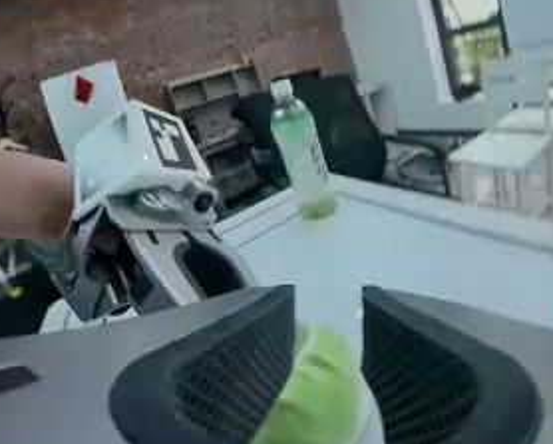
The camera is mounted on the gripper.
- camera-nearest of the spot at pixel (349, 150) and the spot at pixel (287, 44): the spot at pixel (349, 150)
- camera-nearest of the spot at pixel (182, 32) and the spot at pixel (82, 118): the spot at pixel (82, 118)
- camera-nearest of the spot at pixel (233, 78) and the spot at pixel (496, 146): the spot at pixel (496, 146)
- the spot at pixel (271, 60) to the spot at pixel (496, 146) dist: 2.44 meters
